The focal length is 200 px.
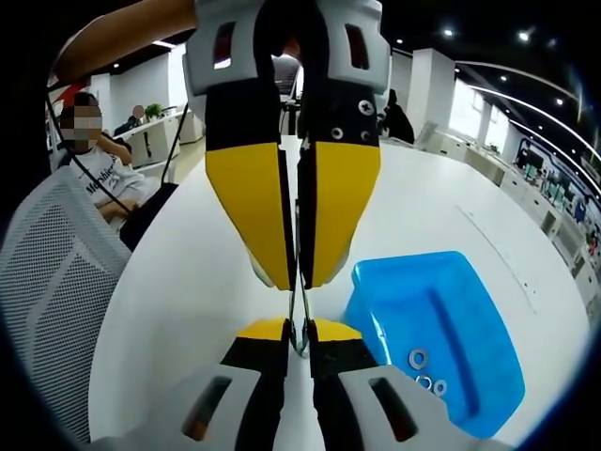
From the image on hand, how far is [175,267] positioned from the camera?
0.180 meters

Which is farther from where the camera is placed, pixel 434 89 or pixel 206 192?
pixel 434 89

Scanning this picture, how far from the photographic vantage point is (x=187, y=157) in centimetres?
267.6

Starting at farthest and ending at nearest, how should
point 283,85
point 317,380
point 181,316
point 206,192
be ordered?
point 283,85 → point 206,192 → point 181,316 → point 317,380

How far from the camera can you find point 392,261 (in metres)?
0.136

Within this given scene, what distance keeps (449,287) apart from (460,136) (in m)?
5.258

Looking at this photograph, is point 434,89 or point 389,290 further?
point 434,89

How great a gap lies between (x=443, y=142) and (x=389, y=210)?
12.172ft

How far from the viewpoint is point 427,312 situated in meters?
0.151

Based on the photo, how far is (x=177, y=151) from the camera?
9.251ft

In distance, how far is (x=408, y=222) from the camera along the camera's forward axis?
270 mm

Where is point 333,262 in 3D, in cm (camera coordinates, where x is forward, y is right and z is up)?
(6.3, 1.0, -1.1)

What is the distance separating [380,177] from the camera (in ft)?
1.294

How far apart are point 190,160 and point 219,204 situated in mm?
2967

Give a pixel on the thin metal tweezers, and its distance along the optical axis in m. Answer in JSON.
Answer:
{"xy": [299, 315], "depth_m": 0.154}

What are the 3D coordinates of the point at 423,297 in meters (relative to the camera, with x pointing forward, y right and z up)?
(0.165, 0.122, -0.068)

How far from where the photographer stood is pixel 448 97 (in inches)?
104.38

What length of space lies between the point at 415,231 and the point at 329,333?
0.230 m
